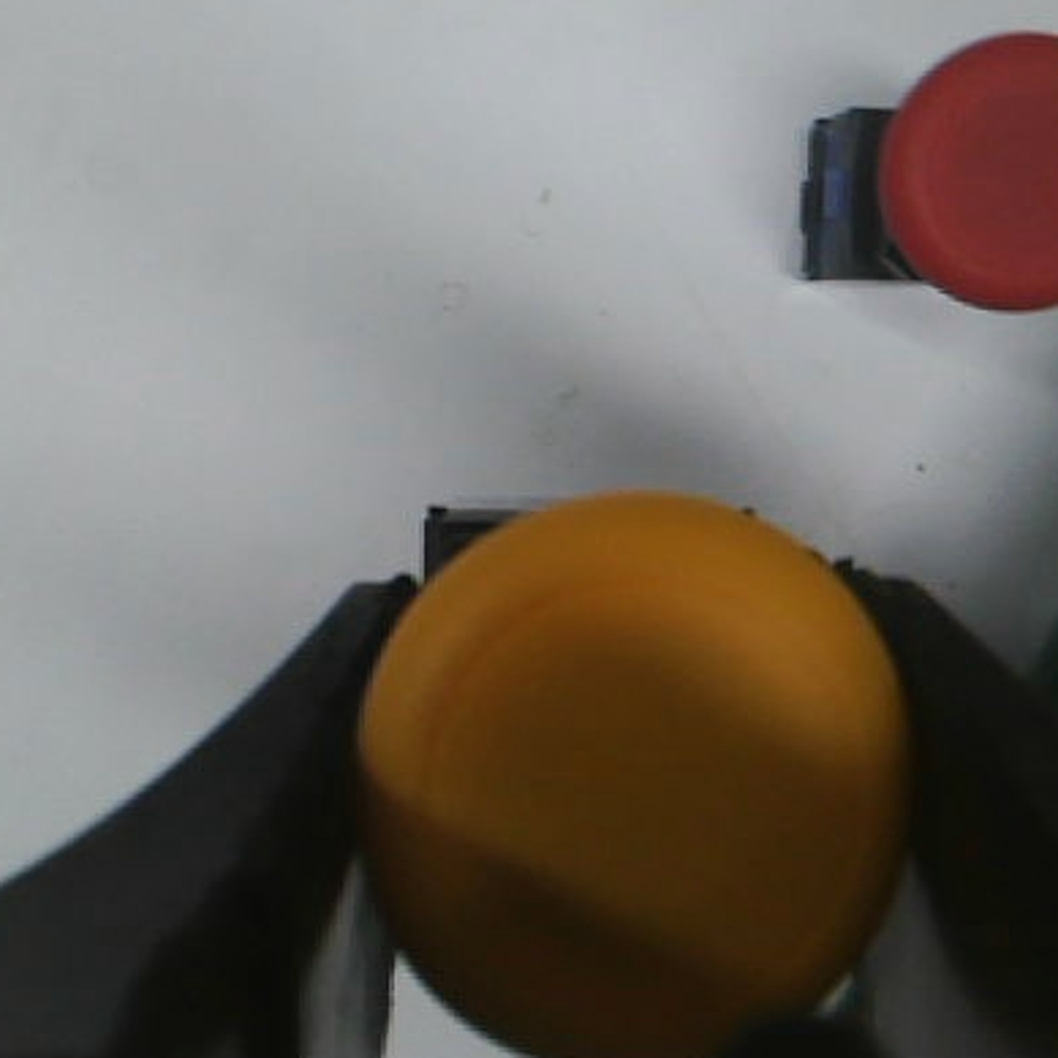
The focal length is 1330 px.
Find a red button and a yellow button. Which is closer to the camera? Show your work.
Red button: pixel (1013, 172), depth ≈ 18.0 cm
Yellow button: pixel (635, 773), depth ≈ 9.4 cm
Depths: 9.4 < 18.0
Closer to the camera: yellow button
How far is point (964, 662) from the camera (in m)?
0.10
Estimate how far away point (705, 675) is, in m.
0.10
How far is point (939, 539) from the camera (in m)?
0.26
